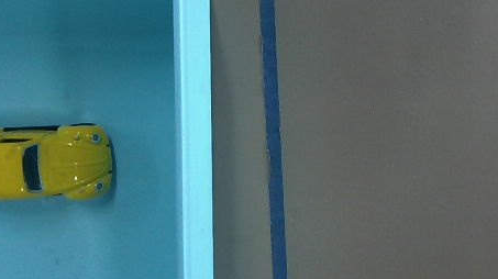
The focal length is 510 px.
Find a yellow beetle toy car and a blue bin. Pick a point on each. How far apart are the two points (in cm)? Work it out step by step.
Yellow beetle toy car: at (33, 160), depth: about 32.0 cm
Blue bin: at (81, 18), depth: about 34.5 cm
Gap across the image: about 9.6 cm
Depth gap = 34.5 - 32.0 = 2.5 cm
Total distance = sqrt(gap across the image^2 + depth gap^2) = sqrt(9.6^2 + 2.5^2) = 9.9 cm
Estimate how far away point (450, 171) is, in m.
0.35
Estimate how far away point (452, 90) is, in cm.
34.4
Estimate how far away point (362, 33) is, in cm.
34.3
